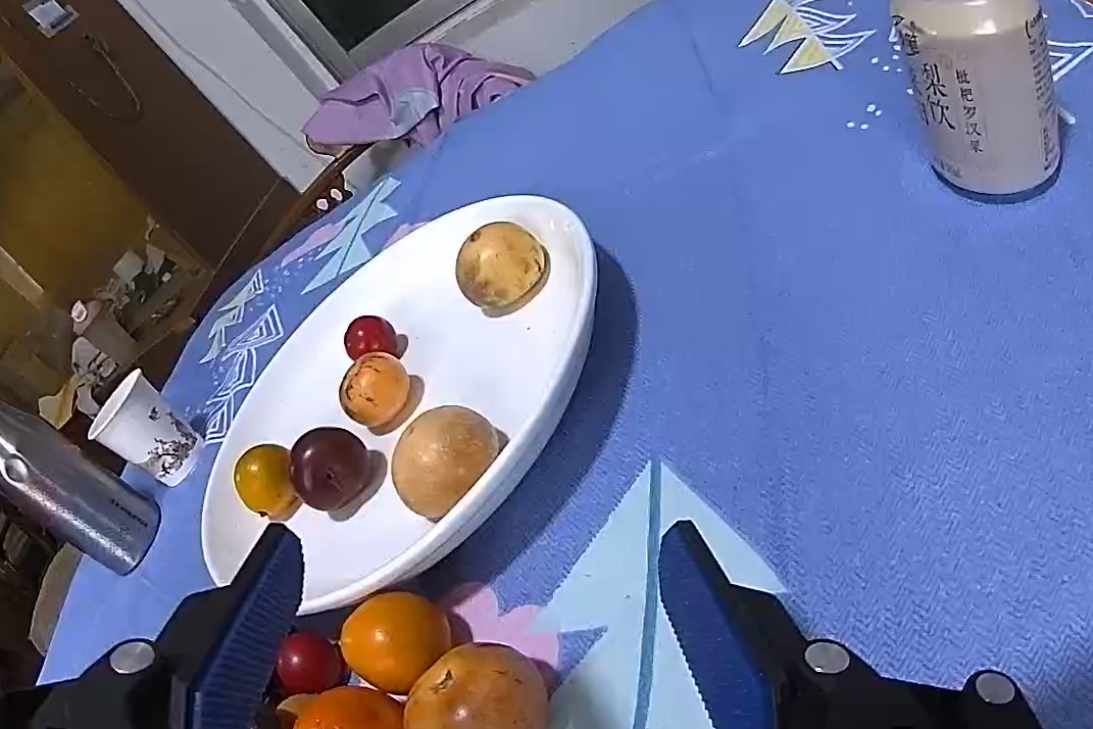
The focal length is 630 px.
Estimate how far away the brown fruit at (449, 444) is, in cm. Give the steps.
Actual span ≈ 4.4 cm
Opposite edges: (401, 498), (478, 413)
Span in the image = √((478 - 401)² + (498 - 413)²) = 115 px
Depth = focal length × actual span / span in the image = 630 × 4.4 / 115 = 24.1 cm
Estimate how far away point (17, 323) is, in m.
1.546
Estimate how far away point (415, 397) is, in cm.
32.4
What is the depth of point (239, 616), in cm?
8.6
